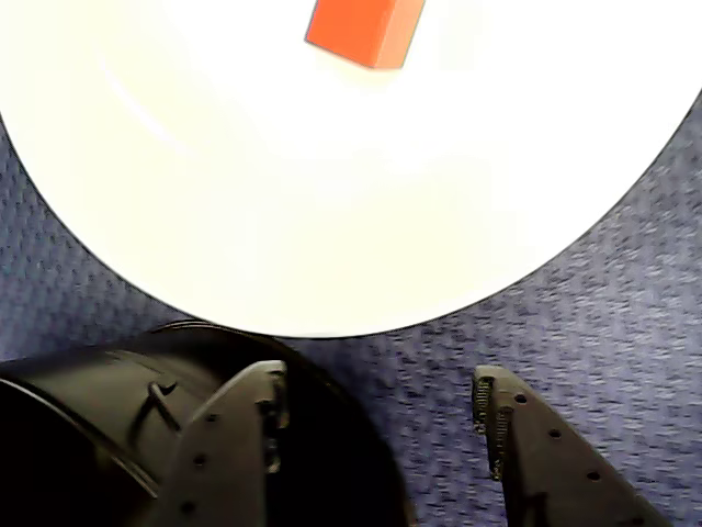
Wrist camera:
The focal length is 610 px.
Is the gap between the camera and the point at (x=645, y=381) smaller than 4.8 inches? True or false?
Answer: False.
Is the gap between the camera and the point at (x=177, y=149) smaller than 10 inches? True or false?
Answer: True.
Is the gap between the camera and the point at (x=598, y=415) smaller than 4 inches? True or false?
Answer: False.
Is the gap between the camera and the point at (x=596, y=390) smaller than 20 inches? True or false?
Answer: True.
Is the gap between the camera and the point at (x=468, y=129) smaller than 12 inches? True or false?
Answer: True.
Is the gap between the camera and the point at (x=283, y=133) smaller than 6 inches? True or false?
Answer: False.
